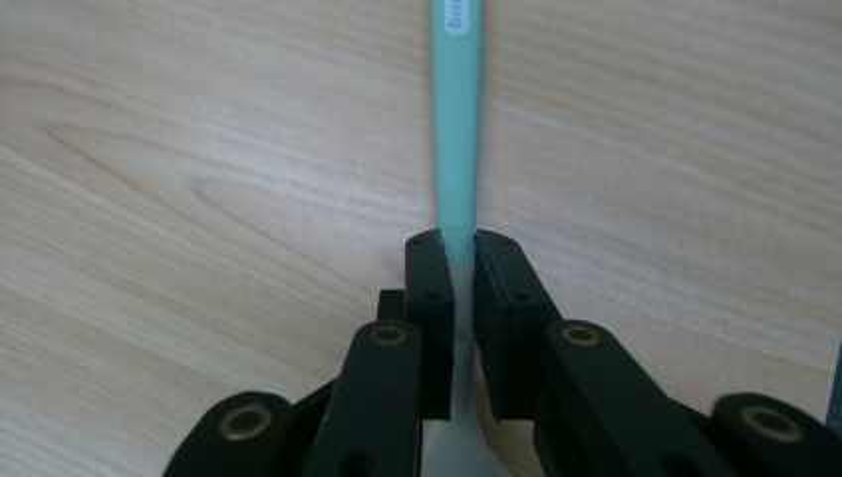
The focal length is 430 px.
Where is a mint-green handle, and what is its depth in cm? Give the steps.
Position in the image: (451, 201)
Endpoints: (435, 132), (477, 132)
Size in pixels = 477 - 435 = 42 px
Real size ≈ 1.0 cm
Distance = focal length · real size / size in pixels = 430 · 1.0 / 42 = 10.2 cm
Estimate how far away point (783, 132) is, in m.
0.122
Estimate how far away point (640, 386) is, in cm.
5.8
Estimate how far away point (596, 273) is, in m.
0.119
